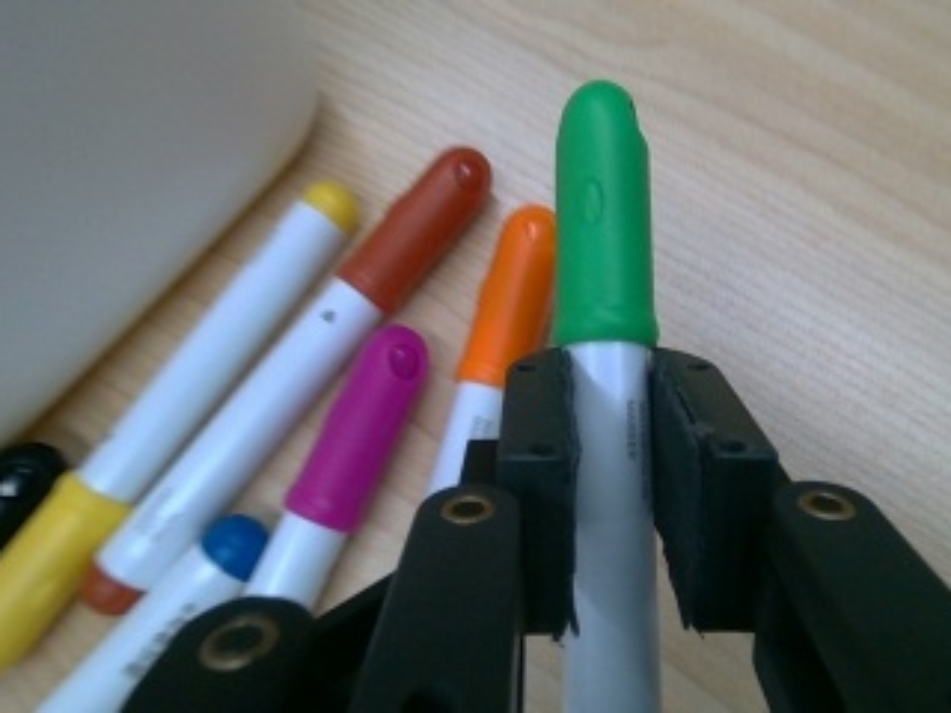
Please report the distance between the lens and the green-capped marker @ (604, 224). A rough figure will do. 10 centimeters
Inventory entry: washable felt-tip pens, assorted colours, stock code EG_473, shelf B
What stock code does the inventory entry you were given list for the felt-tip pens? The stock code listed is EG_473.
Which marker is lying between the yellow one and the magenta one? The reddish-brown marker
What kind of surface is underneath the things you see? They are on a light surface with a wood-grain pattern.
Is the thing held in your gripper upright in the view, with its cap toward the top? Yes, its cap is toward the top of the view.
